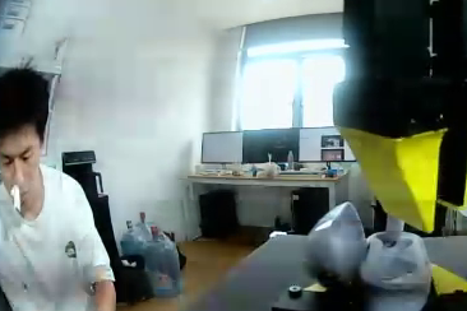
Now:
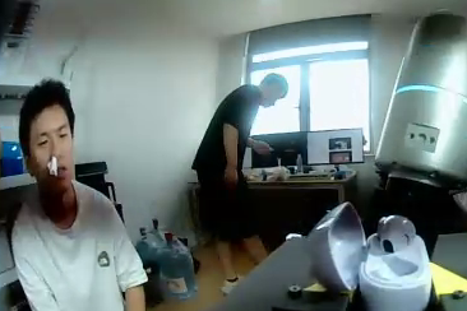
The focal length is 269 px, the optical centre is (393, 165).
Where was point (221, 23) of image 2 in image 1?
[217, 15]
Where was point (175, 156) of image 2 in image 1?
[166, 148]
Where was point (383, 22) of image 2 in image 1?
hidden
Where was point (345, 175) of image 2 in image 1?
[336, 173]
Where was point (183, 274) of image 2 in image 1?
[168, 269]
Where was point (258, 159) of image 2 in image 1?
[249, 155]
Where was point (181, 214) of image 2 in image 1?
[170, 208]
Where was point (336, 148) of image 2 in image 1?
[328, 146]
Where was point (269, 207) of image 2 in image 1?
[259, 204]
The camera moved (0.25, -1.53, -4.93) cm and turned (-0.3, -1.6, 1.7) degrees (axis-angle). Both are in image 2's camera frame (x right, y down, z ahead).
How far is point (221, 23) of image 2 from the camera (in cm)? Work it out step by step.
Match in image 1: (217, 15)
Lens distortion: too large to triangulate
Depth: about 232.7 cm
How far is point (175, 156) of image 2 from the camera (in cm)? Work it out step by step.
Match in image 1: (166, 148)
Lens distortion: too large to triangulate
Depth: about 202.6 cm
